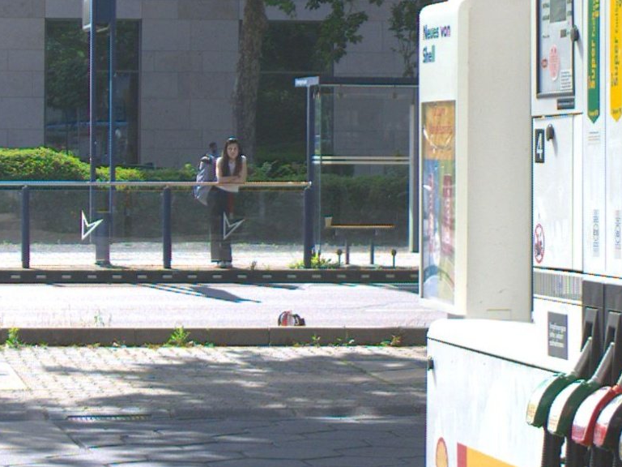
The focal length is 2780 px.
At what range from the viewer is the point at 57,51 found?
232 feet

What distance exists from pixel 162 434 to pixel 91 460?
1455 millimetres

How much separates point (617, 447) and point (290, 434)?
992cm

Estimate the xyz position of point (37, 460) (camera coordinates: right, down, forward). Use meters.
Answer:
(-1.40, 1.15, 14.16)

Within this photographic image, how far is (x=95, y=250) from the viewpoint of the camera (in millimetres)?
37079

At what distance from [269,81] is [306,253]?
2252cm

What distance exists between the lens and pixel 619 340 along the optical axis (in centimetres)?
605

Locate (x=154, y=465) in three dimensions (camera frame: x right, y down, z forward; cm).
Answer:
(-79, 116, 1404)

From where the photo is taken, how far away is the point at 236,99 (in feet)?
234

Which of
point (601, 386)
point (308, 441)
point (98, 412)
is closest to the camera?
point (601, 386)

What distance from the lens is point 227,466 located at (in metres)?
13.9

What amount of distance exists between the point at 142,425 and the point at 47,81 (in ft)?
180

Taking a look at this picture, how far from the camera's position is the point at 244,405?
1710 cm

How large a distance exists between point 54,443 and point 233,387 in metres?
3.14

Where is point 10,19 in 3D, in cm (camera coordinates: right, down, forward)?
(-767, -541, 7043)

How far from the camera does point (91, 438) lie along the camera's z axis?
611 inches

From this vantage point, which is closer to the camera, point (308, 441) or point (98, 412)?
point (308, 441)

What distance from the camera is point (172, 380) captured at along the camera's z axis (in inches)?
720

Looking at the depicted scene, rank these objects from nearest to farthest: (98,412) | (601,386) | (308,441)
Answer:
(601,386) < (308,441) < (98,412)

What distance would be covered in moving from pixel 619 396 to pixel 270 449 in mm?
8884

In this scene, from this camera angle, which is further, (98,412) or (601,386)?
(98,412)

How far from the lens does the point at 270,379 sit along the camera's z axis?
60.9 ft
